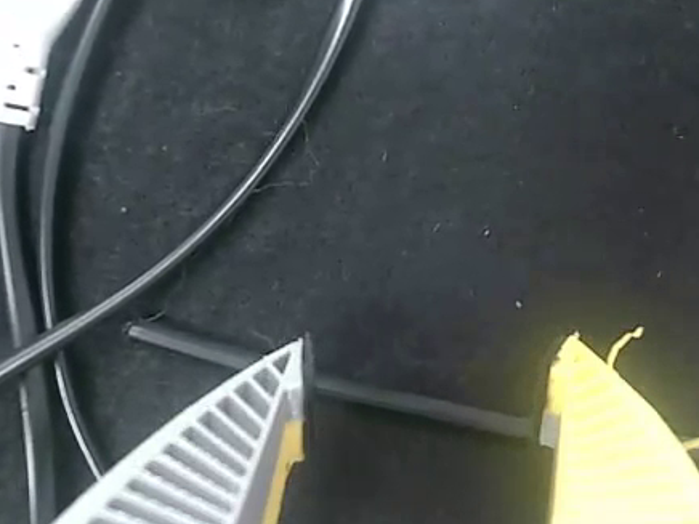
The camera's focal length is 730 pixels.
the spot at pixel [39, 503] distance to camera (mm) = 136
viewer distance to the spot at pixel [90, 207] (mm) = 144
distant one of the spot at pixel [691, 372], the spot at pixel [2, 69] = spot at pixel [691, 372]
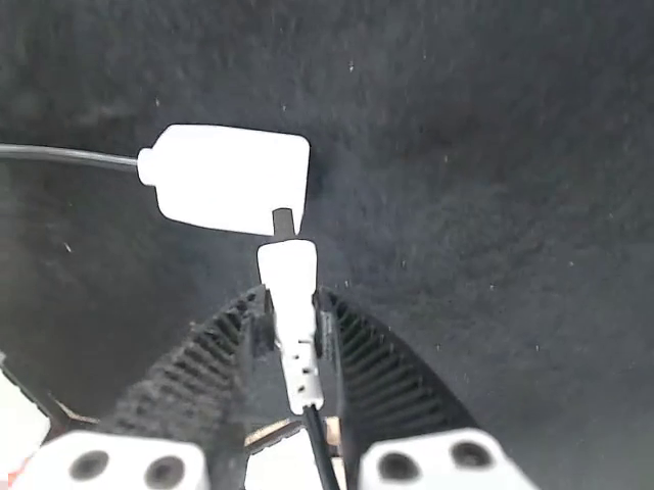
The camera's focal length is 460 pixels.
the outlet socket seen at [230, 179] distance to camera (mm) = 150
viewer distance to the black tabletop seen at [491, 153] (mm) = 159
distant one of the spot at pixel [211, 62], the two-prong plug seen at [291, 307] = spot at pixel [211, 62]
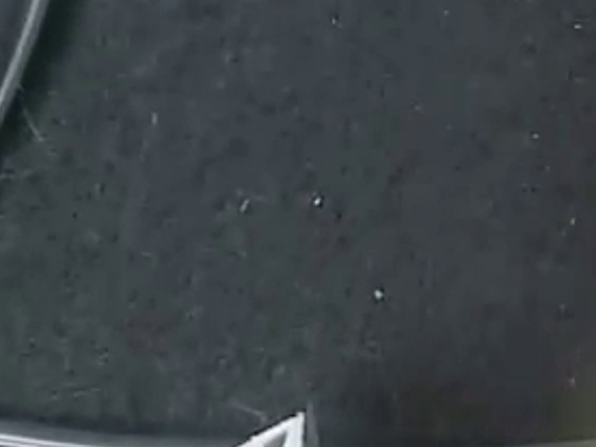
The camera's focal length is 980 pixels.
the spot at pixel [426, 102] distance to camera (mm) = 157
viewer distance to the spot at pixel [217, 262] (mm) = 150
